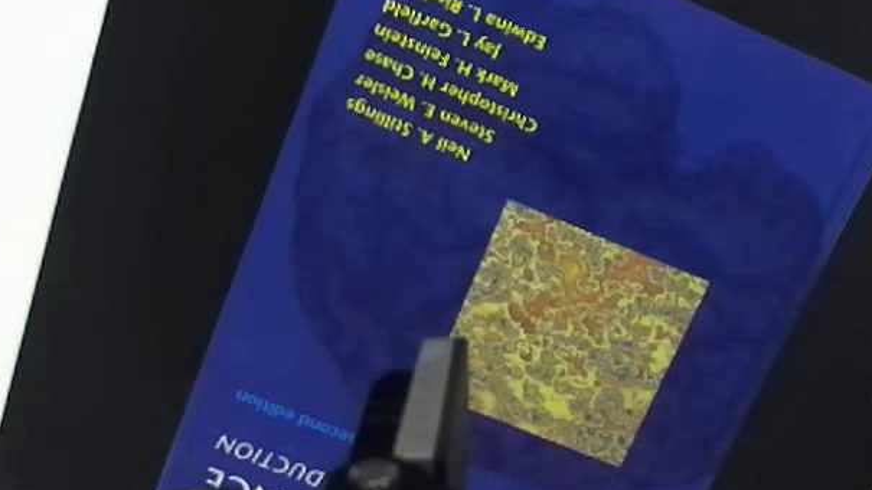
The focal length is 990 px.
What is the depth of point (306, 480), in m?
0.352
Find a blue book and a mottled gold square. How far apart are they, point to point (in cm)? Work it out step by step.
Blue book: pixel (575, 165), depth ≈ 32.5 cm
Mottled gold square: pixel (575, 316), depth ≈ 33.8 cm
Offset across the image ≈ 5.1 cm
Depth offset = 33.8 - 32.5 = 1.3 cm
Straight-line distance = √(offset across the image² + depth offset²) = √(5.1² + 1.3²) = 5.3 cm
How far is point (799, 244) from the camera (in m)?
0.333
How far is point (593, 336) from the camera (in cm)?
34.0
